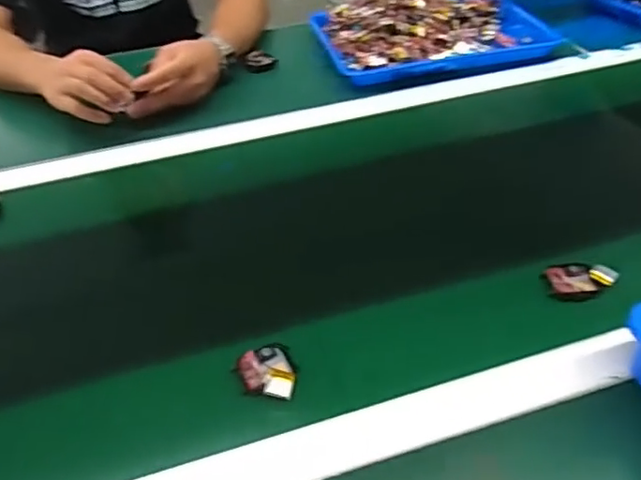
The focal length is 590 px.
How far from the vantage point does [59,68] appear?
70.4 centimetres

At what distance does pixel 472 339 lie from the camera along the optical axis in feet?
1.888

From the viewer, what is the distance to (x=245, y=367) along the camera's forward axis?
1.523 ft

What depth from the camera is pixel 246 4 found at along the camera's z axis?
913 millimetres

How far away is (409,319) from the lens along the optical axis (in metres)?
0.556

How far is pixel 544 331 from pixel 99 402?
1.342 feet

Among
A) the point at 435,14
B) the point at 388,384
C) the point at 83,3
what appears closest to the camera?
the point at 388,384

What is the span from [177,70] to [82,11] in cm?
42.7

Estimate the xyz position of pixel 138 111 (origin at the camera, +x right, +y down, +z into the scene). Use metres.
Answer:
(-0.238, -0.168, 0.768)

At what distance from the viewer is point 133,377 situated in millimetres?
469

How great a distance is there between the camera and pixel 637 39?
86.4 centimetres

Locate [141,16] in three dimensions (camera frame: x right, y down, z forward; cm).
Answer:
(-32.2, -40.3, 106.0)

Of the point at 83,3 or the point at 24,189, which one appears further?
the point at 83,3

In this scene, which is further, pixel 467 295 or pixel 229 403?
pixel 467 295

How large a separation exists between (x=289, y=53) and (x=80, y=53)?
30.4 cm

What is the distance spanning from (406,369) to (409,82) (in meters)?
0.417

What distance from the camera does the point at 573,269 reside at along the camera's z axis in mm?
536

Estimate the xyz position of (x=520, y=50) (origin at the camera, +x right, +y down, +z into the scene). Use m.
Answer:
(0.287, -0.272, 0.844)

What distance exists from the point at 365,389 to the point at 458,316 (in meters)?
0.119

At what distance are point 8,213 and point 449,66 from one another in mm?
589

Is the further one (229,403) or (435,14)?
(435,14)

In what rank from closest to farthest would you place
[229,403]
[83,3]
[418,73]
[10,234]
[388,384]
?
[229,403]
[388,384]
[10,234]
[418,73]
[83,3]

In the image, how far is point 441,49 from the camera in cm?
82.9
